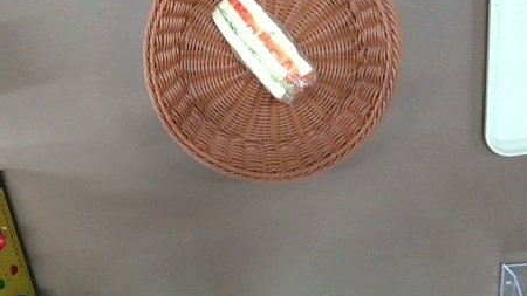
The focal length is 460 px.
### Measure the width of the sandwich from the image.
A. 2.1 inches B. 1.2 inches
A. 2.1 inches

### Distance between the sandwich at (261, 46) and the round reddish-brown woven wicker basket at (199, 111) please
A. 2.7 inches B. 5.8 inches C. 12.2 inches
B. 5.8 inches

